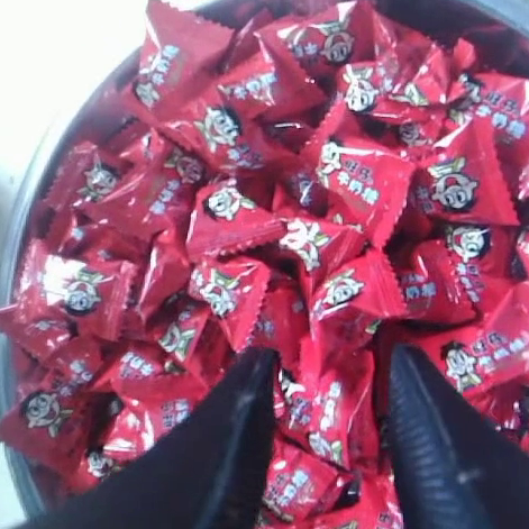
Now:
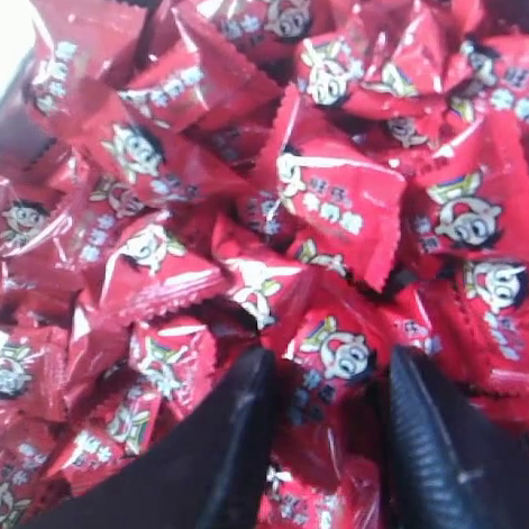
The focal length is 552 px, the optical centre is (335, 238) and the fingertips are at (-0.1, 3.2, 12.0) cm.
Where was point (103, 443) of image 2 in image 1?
[146, 361]
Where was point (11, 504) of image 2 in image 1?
[58, 411]
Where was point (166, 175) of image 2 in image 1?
[241, 145]
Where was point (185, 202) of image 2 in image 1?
[249, 168]
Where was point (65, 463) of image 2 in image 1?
[113, 376]
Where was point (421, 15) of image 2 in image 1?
[435, 54]
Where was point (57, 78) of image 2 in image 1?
[160, 70]
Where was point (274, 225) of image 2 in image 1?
[307, 199]
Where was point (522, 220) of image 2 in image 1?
[490, 192]
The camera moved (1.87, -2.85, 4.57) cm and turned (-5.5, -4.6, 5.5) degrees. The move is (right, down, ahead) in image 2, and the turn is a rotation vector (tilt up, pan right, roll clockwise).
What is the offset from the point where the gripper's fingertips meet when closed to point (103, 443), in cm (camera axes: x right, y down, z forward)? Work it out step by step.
Same point in image 1: (146, 361)
Lens distortion: small
Corrected for the turn = (146, 361) rotated by (5.5, 4.6, -5.5) degrees = (207, 319)
Parallax in y = 319 - 443 = -124 px
Pixels from centre = 319 - 238 = 81 px
Depth = (focal length × move down - pixels from centre × move ahead) / parallax = (552 × (-2.85) - 81 × 4.57) / (-124) = (-1573.2 - 370.17) / (-124) = -1943.37 / (-124) = 15.7 cm
Right of the camera = (x - centre x) × depth / focal length = (103 - 335) × 15.7 / 552 = -6.6 cm
Down from the camera = (y - centre y) × depth / focal length = (443 - 238) × 15.7 / 552 = 5.8 cm
Offset = (right, down, depth) - fingertips = (-6.6, 5.8, 15.7) - (-0.1, 3.2, 12.0) = (-6.5, 2.6, 3.7) cm
Is that point where the fingertips would close? no
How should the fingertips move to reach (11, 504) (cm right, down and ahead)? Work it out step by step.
Same point in image 1: (58, 411)
Lens distortion: small
Corrected for the turn = (58, 411) rotated by (5.5, 4.6, -5.5) degrees = (132, 371)
Parallax in y = 371 - 504 = -133 px
Pixels from centre = 371 - 238 = 133 px
Depth = (focal length × move down - pixels from centre × move ahead) / parallax = (552 × (-2.85) - 133 × 4.57) / (-133) = (-1573.2 - 607.81) / (-133) = -2181.01 / (-133) = 16.4 cm
Right of the camera ≈ -9.5 cm
Down from the camera ≈ 7.8 cm
Offset = (right, down, depth) - fingertips = (-9.5, 7.8, 16.4) - (-0.1, 3.2, 12.0) = (-9.4, 4.6, 4.4) cm
Is that point where the fingertips would close? no
